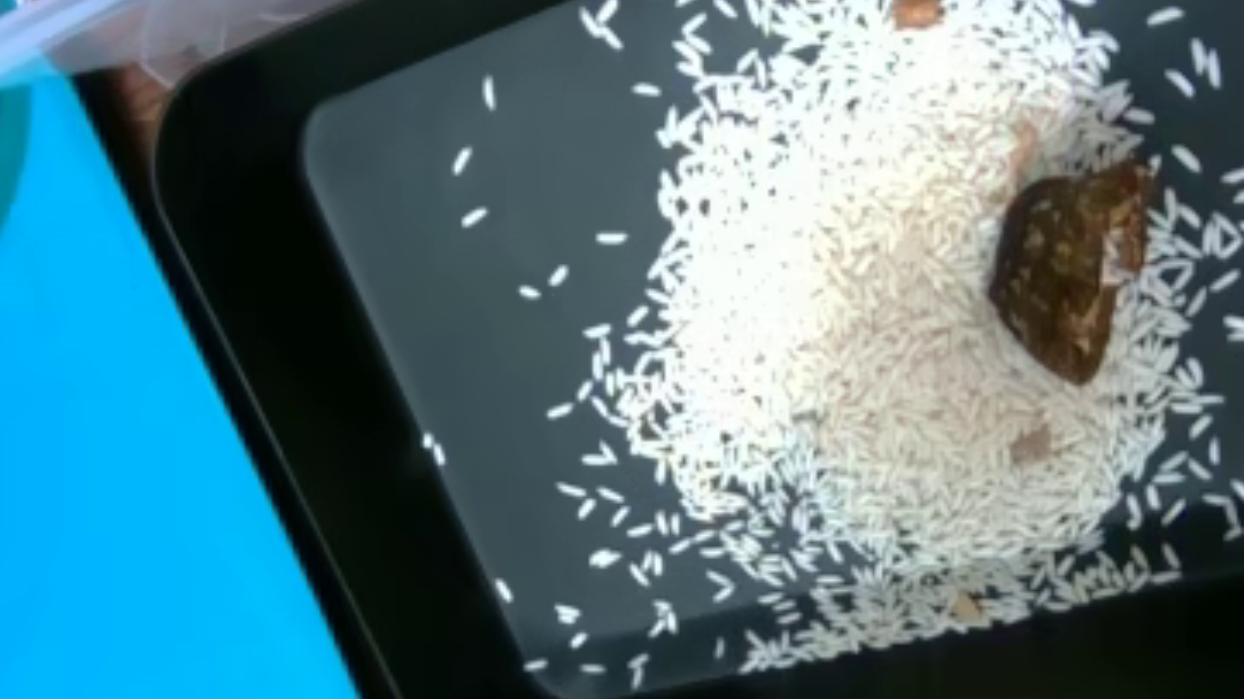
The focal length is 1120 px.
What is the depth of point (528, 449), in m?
0.28
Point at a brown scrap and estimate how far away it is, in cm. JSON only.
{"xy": [1076, 222], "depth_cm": 21.4}
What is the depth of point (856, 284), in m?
0.25
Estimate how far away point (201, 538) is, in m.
0.31
